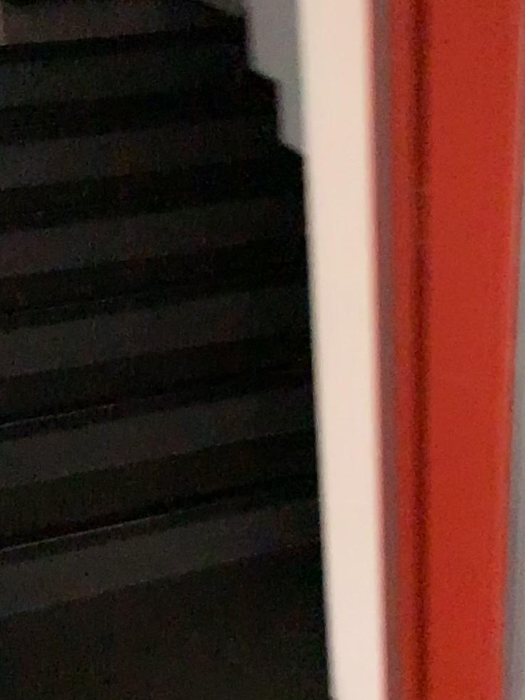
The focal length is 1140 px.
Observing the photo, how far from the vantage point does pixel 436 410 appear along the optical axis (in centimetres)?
152

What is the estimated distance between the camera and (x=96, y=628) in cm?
249

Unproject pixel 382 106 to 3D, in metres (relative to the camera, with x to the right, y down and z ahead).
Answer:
(0.15, -0.31, 1.46)

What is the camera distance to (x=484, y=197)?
4.30 ft

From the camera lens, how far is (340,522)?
78.9 inches

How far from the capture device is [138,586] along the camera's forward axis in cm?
260

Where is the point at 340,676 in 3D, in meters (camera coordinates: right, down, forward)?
(0.15, 0.62, 2.12)

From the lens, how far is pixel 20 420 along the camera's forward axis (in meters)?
2.78

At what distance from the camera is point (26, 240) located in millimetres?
3105

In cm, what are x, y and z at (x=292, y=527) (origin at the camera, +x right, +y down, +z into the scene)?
(7, 42, 268)

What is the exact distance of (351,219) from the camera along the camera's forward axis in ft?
5.55

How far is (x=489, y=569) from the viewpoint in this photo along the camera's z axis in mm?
1509
